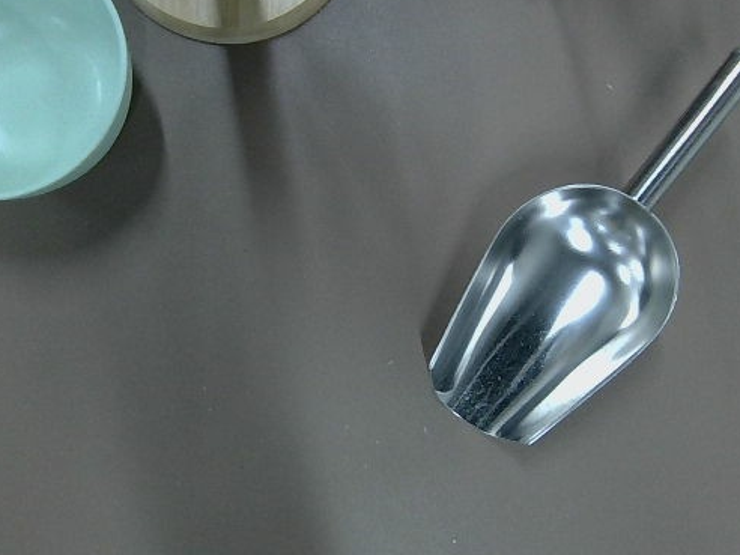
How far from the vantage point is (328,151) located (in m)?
0.400

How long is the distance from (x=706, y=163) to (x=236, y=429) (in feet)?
1.014

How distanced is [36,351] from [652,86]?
383 mm

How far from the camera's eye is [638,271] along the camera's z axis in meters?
0.363

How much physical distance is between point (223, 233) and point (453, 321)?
5.49 inches

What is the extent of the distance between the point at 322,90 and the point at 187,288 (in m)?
0.137

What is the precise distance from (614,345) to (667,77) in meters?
0.163

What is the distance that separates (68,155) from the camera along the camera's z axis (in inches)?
15.17

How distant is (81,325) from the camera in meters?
0.394

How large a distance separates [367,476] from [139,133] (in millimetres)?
234

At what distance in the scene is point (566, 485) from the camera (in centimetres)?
39.1

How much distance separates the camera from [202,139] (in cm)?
40.0

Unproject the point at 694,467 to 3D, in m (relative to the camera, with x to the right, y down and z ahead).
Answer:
(0.183, 0.107, 0.392)

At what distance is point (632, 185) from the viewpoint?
1.178 ft

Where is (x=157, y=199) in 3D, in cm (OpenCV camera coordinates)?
(-12.1, -4.5, 39.8)

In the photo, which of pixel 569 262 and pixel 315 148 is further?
pixel 315 148

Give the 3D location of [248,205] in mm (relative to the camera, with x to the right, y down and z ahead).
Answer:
(-69, -41, 398)

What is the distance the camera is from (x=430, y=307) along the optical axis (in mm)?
396

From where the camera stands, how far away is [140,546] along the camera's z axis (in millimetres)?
389

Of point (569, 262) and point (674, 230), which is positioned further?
point (674, 230)
